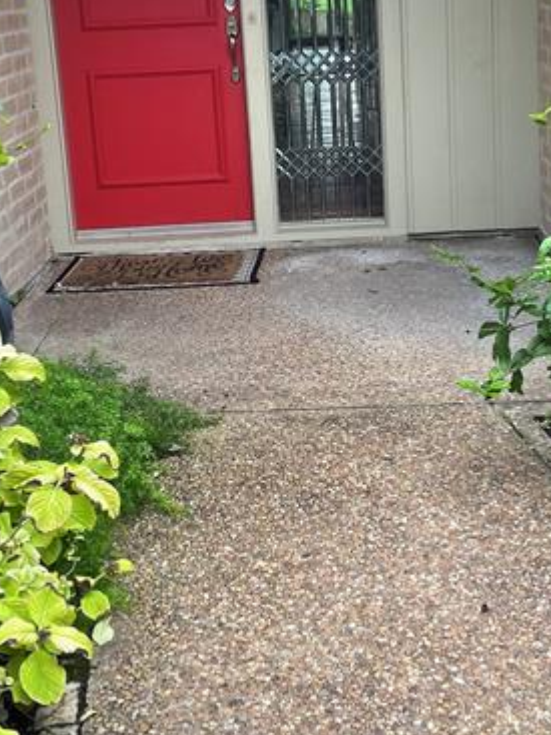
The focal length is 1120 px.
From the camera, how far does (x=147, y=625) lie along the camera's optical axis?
2602 mm

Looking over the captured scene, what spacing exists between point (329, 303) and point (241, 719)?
2.72 meters

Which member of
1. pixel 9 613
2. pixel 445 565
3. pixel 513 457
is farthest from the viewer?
pixel 513 457

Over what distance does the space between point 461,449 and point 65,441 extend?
1.16 metres

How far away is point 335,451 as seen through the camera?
11.1ft

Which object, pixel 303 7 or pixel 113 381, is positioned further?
pixel 303 7

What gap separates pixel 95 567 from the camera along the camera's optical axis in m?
2.60

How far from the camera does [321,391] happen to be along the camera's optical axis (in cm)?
386

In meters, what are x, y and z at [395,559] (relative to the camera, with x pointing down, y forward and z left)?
(0.46, 2.78, -0.30)

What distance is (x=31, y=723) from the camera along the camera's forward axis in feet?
7.60

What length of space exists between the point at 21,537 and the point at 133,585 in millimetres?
484

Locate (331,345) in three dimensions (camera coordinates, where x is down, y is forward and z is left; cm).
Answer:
(-9, 430, -22)

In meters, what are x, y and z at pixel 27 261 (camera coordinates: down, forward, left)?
(-0.51, 5.33, 1.17)

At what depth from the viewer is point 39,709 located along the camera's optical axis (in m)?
2.33

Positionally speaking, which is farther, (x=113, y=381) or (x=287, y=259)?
(x=287, y=259)

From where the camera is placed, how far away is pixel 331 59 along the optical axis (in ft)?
18.0

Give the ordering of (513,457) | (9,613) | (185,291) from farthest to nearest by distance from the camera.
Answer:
(185,291) → (513,457) → (9,613)

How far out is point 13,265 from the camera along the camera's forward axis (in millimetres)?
5113

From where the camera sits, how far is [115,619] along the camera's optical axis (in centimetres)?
263

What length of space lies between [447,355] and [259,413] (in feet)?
2.78

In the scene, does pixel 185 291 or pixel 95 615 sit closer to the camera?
pixel 95 615

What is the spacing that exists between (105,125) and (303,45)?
3.56 ft

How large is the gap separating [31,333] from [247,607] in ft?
7.72
